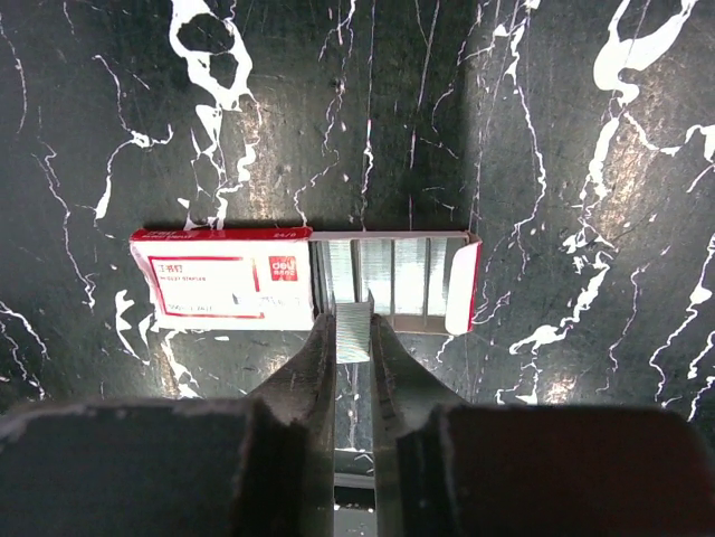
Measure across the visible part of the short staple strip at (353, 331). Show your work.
Physical size ~ 2.1 cm
Endpoints: (353, 303), (354, 363)
Apparent size = sqrt((354 - 353)**2 + (363 - 303)**2) = 60 px
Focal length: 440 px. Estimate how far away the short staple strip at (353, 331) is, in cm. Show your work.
Distance from the camera = focal length * physical size / apparent size = 440 * 2.1 / 60 = 15.4 cm
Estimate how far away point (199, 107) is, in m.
0.146
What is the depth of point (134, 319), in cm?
19.1
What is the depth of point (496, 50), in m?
0.130
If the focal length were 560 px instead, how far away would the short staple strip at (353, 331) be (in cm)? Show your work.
Distance from the camera = focal length * physical size / apparent size = 560 * 2.1 / 60 = 19.6 cm
